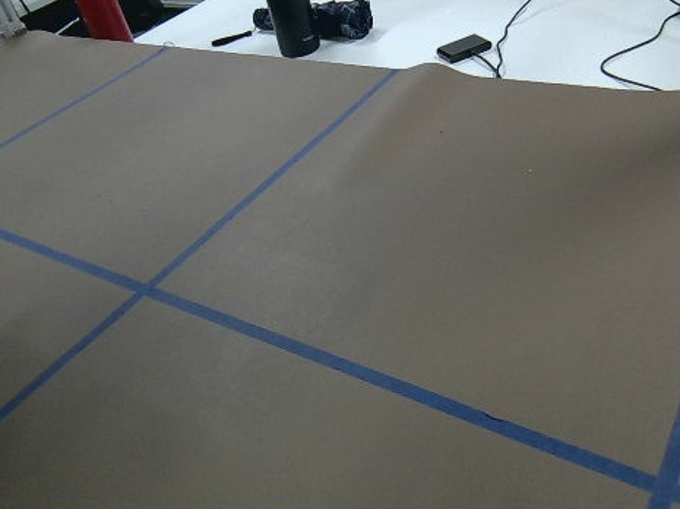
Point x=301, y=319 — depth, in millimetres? ~491 millimetres
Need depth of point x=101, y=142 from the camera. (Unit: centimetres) ~79.7 centimetres
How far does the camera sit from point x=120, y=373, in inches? ~19.3 inches
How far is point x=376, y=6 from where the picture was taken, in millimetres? ~1260 millimetres
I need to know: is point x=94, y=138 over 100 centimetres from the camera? No
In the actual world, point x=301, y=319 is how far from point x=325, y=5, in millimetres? ~821 millimetres
